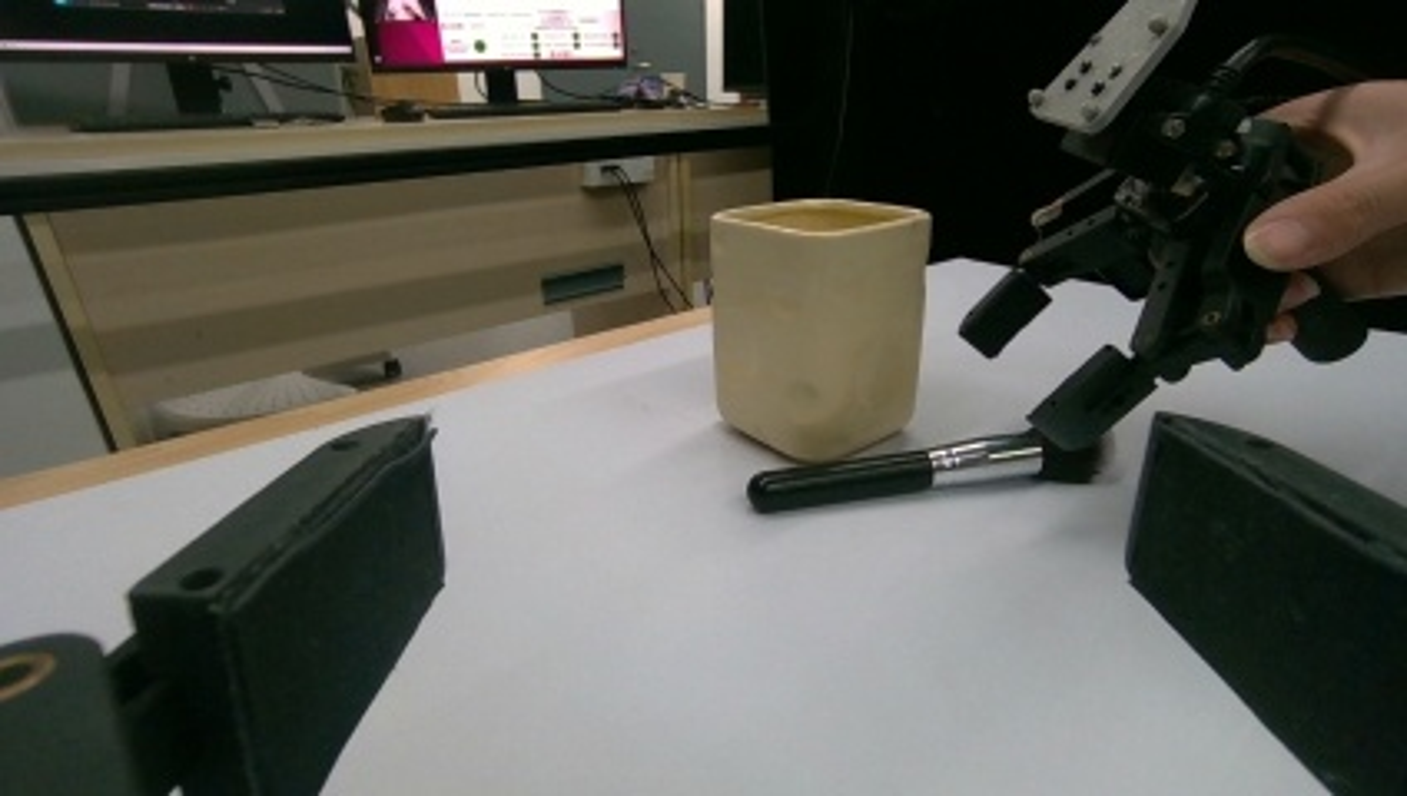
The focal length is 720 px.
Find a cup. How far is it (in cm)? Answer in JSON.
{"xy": [817, 326], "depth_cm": 30.4}
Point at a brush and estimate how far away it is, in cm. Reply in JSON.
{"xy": [881, 479], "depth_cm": 30.4}
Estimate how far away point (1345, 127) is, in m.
0.237
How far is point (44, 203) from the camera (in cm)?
83.5
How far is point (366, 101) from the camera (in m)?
1.873
